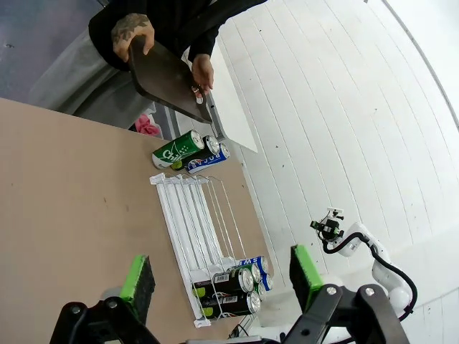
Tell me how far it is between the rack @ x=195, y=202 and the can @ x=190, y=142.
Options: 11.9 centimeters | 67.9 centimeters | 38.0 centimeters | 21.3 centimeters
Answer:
21.3 centimeters
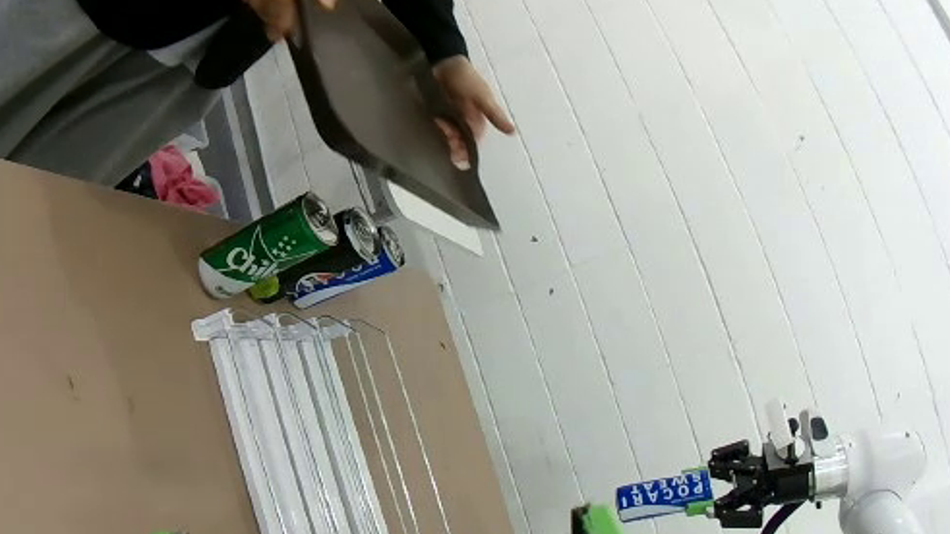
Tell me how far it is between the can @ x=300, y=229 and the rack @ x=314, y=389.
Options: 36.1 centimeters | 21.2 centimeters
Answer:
21.2 centimeters
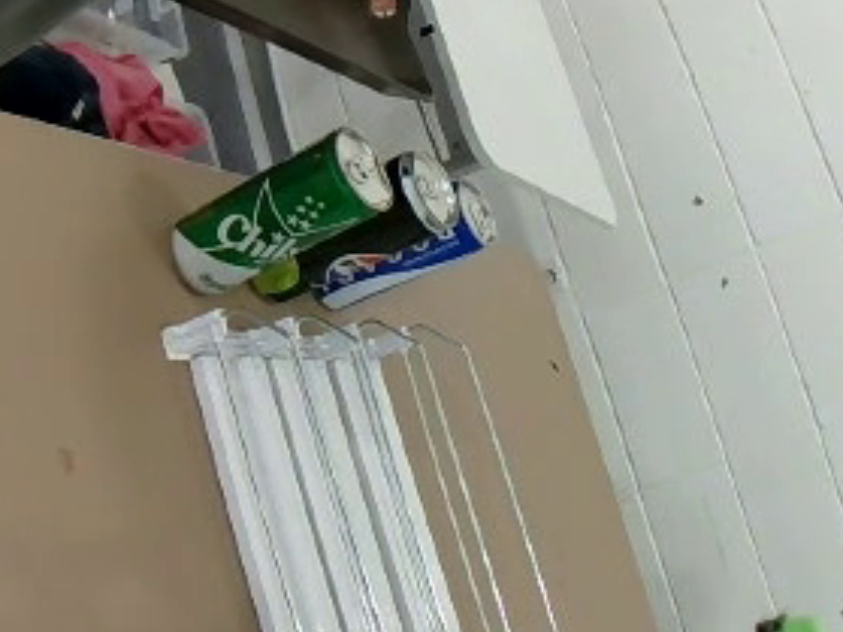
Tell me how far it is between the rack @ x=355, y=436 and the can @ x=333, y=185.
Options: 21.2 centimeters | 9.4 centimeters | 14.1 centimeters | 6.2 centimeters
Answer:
21.2 centimeters
